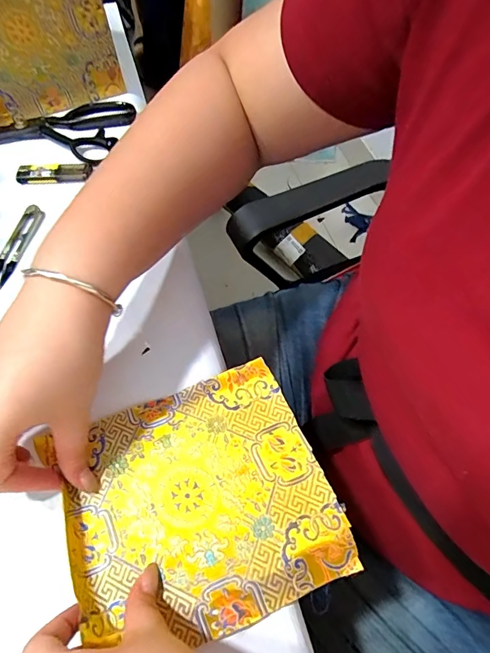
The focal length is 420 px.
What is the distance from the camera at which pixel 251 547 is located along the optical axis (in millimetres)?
269

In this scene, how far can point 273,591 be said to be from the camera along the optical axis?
0.260 m

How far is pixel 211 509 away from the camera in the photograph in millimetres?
281

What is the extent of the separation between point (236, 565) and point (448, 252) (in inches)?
8.81

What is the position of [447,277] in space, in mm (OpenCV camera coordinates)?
(101, -24, 219)

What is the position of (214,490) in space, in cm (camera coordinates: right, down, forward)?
(-2.2, 11.6, 28.7)

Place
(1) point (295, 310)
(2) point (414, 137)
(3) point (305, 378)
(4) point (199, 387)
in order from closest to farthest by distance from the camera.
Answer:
(2) point (414, 137), (4) point (199, 387), (3) point (305, 378), (1) point (295, 310)

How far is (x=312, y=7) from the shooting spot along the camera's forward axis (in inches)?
10.50

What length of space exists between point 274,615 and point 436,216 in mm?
253

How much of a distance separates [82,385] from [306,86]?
249 millimetres

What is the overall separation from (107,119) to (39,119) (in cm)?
7.9

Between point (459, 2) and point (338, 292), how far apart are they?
358 mm

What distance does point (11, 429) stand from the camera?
229 millimetres

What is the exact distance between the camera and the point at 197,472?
29.3 centimetres

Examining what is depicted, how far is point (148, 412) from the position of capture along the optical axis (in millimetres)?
318

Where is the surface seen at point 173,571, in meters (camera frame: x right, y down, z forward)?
(-0.048, 0.160, 0.262)

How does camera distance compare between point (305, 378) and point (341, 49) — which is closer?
point (341, 49)

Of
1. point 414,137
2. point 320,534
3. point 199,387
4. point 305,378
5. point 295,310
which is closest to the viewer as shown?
point 414,137

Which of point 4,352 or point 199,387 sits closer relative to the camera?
point 4,352

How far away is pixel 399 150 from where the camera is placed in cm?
26.2

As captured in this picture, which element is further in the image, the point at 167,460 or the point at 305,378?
the point at 305,378

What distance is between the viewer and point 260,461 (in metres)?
0.298

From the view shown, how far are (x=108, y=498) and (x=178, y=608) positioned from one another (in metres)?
0.084
